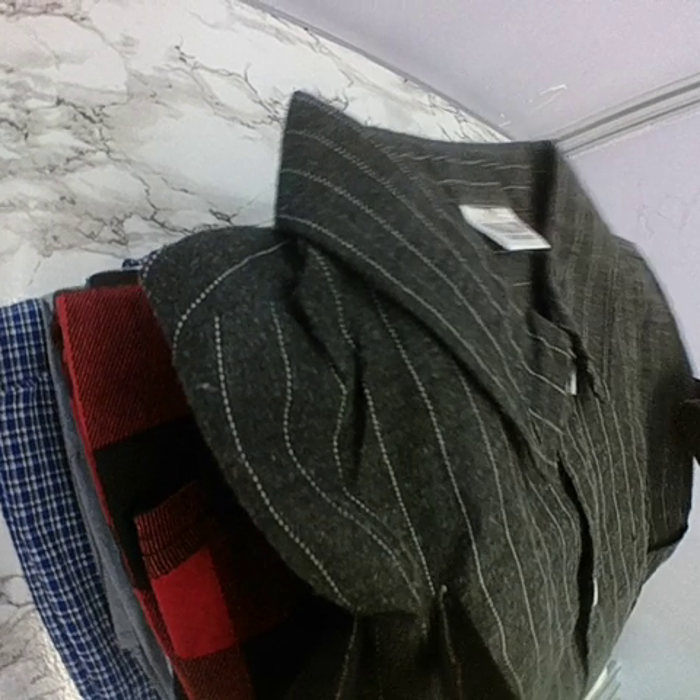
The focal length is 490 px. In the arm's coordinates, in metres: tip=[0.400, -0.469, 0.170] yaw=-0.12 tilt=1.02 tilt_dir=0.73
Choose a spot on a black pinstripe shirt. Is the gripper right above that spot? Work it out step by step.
Black pinstripe shirt: at (435, 409)
Going straight down, the gripper lands at: (152, 540)
Gap right in the image ≈ 0.014 m
Gap up in the image ≈ 0.046 m
Image right, in the arm's axes = (cos(yaw), sin(yaw)) = (cos(-0.12), sin(-0.12)) = (0.993, -0.120)
Image up, in the arm's axes = (-sin(yaw), cos(yaw)) = (0.120, 0.993)
Move = gap right × image right + gap up × image up = 0.014 × (0.993, -0.120) + 0.046 × (0.120, 0.993) = (0.019, 0.044) m
New position = tip + move = (0.400, -0.469) + (0.019, 0.044) = (0.419, -0.425) m
Distance to move = √(0.019² + 0.044²) = 0.048 m
Lined up (within 0.02 m)? 0.048 ≥ 0.02, so no
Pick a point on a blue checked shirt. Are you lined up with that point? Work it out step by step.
Blue checked shirt: at (3, 341)
Going straight down, the gripper lands at: (152, 540)
Gap right in the image ≈ -0.078 m
Gap up in the image ≈ 0.075 m
Image right, in the arm's axes = (cos(yaw), sin(yaw)) = (cos(-0.12), sin(-0.12)) = (0.993, -0.120)
Image up, in the arm's axes = (-sin(yaw), cos(yaw)) = (0.120, 0.993)
Move = gap right × image right + gap up × image up = -0.078 × (0.993, -0.120) + 0.075 × (0.120, 0.993) = (-0.068, 0.084) m
New position = tip + move = (0.400, -0.469) + (-0.068, 0.084) = (0.332, -0.385) m
Distance to move = √((-0.068)² + 0.084²) = 0.108 m
Lined up (within 0.02 m)? 0.108 ≥ 0.02, so no
